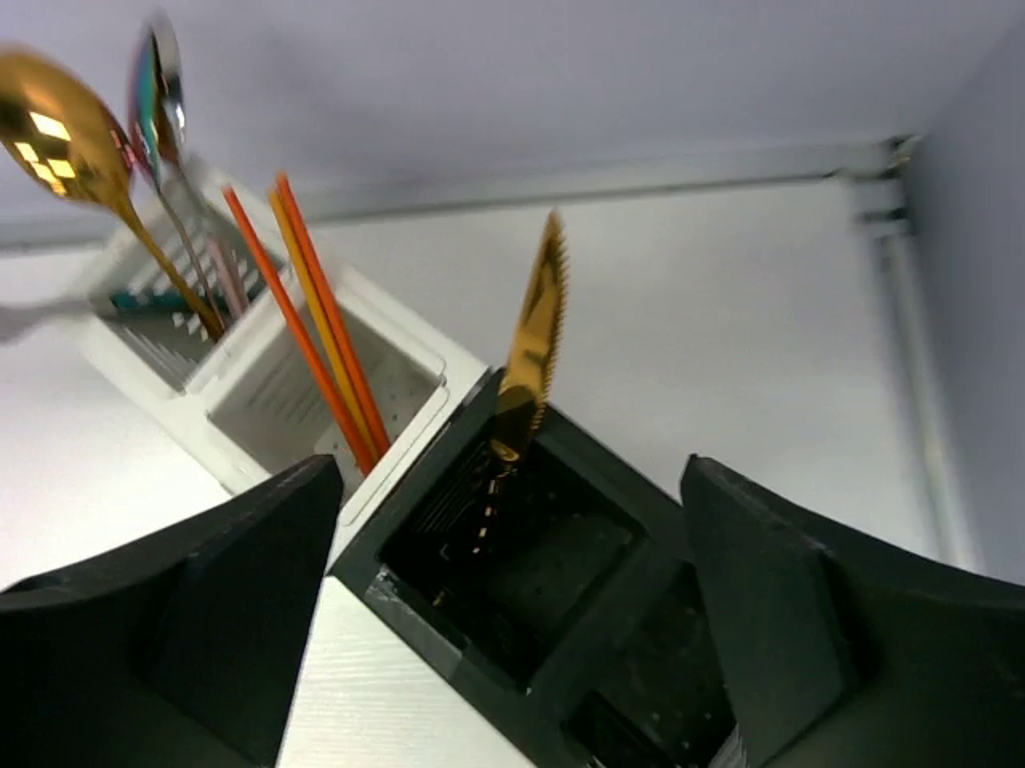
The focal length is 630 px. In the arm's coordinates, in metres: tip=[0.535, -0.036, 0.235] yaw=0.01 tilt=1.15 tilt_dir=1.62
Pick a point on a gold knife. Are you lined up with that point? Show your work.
Gold knife: at (524, 388)
Spot straight below the gripper: (545, 528)
Offset right in the image ≈ -0.002 m
Offset up in the image ≈ 0.041 m
Image right, in the arm's axes = (cos(yaw), sin(yaw)) = (cos(0.01), sin(0.01)) = (1.000, 0.010)
Image up, in the arm's axes = (-sin(yaw), cos(yaw)) = (-0.010, 1.000)
Move = offset right * image right + offset up * image up = -0.002 * (1.000, 0.010) + 0.041 * (-0.010, 1.000) = (-0.002, 0.041) m
New position = tip + move = (0.535, -0.036) + (-0.002, 0.041) = (0.533, 0.005) m
Distance to move = sqrt((-0.002)^2 + 0.041^2) = 0.041 m
Lined up (within 0.02 m)? 0.041 >= 0.02, so no
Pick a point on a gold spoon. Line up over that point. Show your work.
Gold spoon: at (61, 135)
Spot straight below the gripper: (545, 528)
Offset right in the image ≈ -0.194 m
Offset up in the image ≈ 0.152 m
Image right, in the arm's axes = (cos(yaw), sin(yaw)) = (cos(0.01), sin(0.01)) = (1.000, 0.010)
Image up, in the arm's axes = (-sin(yaw), cos(yaw)) = (-0.010, 1.000)
Move = offset right * image right + offset up * image up = -0.194 * (1.000, 0.010) + 0.152 * (-0.010, 1.000) = (-0.196, 0.150) m
New position = tip + move = (0.535, -0.036) + (-0.196, 0.150) = (0.339, 0.114) m
Distance to move = sqrt((-0.196)^2 + 0.150^2) = 0.247 m
Lined up already (within 0.02 m)? 0.247 >= 0.02, so no
